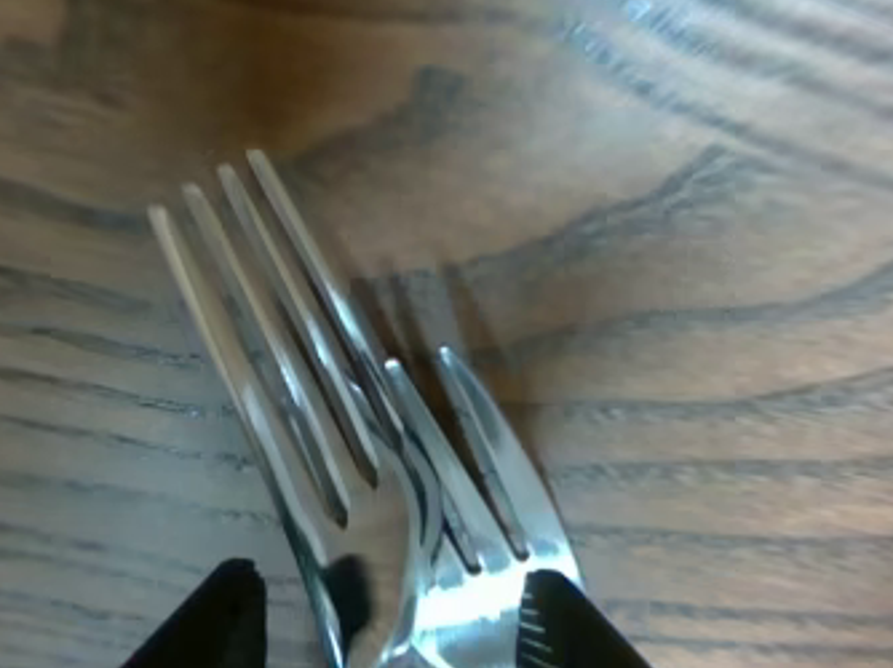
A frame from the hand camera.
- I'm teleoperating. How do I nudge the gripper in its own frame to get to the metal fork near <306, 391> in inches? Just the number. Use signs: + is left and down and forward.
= (0.4, -0.7, 0.6)
